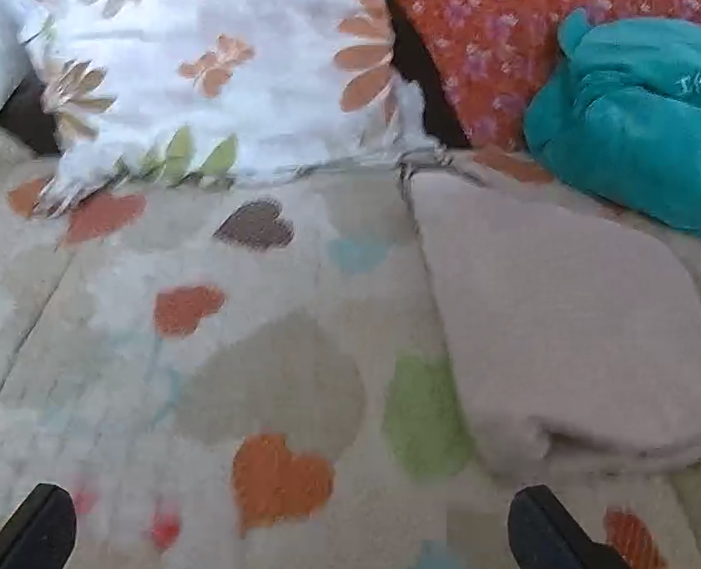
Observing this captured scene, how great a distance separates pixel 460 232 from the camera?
0.391 m

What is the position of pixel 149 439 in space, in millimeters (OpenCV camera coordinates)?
(-114, 87, 267)

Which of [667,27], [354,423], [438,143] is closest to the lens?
[354,423]

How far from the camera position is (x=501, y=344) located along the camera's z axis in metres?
0.287

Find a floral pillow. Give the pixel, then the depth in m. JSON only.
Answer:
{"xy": [215, 37], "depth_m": 0.488}

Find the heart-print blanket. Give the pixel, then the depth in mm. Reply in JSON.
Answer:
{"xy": [166, 412], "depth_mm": 286}

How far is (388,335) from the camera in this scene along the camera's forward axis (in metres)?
0.344

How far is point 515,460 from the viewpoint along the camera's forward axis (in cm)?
23.5

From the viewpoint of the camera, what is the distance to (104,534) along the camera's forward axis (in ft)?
0.689

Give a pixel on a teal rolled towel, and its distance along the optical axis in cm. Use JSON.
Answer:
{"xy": [674, 130], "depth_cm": 43.7}

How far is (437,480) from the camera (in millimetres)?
250

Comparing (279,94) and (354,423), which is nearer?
(354,423)

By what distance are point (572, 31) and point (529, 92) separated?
113 mm

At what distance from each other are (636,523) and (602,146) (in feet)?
1.256

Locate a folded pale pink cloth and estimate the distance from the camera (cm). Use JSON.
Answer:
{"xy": [591, 329], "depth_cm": 29.6}

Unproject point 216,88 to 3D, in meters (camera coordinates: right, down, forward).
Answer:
(-0.132, -0.204, 0.489)

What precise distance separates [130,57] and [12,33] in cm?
31.9

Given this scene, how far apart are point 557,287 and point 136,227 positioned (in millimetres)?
368

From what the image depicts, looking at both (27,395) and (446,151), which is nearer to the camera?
(27,395)

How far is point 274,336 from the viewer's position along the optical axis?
0.345 m

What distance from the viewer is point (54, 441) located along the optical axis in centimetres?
25.8
